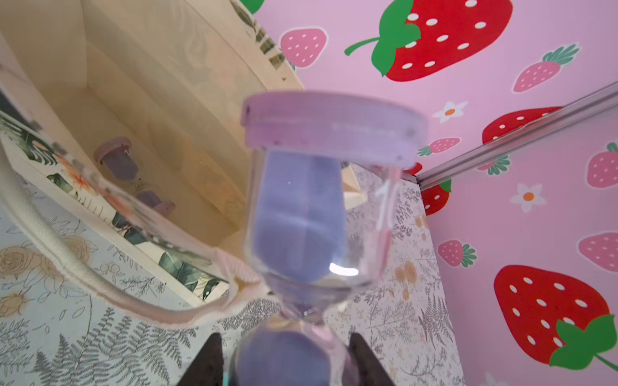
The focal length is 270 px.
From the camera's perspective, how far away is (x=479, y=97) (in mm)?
541

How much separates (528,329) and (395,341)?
11.78 inches

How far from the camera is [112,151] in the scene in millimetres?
320

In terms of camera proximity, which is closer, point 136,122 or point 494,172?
point 136,122

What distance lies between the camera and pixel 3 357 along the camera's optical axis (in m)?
0.221

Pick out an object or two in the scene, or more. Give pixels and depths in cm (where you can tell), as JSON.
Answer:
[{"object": "canvas bag", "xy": [145, 66], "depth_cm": 24.9}, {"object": "purple hourglass", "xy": [312, 207]}]

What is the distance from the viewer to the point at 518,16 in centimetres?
39.8

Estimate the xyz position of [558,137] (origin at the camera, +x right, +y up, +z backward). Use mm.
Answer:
(519, 110, -612)

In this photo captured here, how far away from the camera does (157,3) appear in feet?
0.622

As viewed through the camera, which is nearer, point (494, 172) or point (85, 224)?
point (85, 224)

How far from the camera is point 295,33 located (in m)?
0.375

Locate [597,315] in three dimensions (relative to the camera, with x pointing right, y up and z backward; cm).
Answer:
(51.2, -20.3, -52.9)

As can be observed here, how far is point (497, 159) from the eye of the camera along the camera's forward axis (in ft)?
2.269

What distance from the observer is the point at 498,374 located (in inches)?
24.08

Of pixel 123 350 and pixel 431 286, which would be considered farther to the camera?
pixel 431 286

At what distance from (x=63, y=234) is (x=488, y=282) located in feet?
2.597

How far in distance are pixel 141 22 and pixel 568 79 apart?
2.220 feet

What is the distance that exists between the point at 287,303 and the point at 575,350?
0.720 metres
